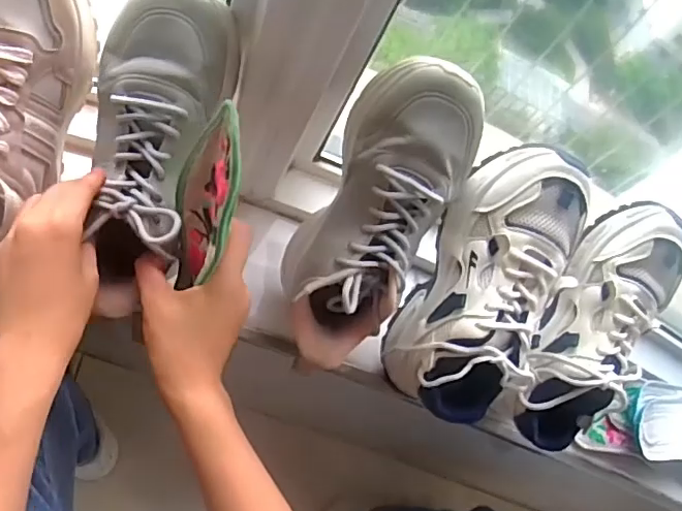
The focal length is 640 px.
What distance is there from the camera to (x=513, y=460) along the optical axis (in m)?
0.873

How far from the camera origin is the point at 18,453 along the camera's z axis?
29.8 cm

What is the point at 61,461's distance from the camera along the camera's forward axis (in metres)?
0.421

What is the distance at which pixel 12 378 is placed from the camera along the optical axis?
302mm

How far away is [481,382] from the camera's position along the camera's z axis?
0.457 m

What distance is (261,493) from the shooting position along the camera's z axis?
361 millimetres

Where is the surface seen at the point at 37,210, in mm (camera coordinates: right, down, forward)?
(-172, -30, 336)

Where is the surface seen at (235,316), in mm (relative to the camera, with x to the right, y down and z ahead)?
(-67, 38, 395)

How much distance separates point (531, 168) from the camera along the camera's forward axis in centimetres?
44.9

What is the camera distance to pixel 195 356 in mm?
383

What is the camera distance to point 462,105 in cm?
40.4
